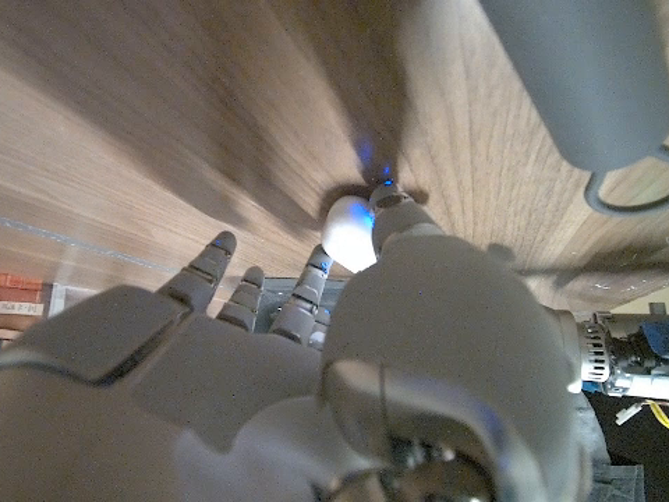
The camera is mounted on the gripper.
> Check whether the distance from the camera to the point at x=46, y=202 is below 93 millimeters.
Nope.
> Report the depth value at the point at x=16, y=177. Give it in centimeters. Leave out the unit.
13.2
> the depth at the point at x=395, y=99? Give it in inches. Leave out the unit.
4.1
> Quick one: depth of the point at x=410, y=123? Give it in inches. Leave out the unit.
4.4
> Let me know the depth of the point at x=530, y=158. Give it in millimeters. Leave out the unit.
136
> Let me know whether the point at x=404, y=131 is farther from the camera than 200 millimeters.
Nope.
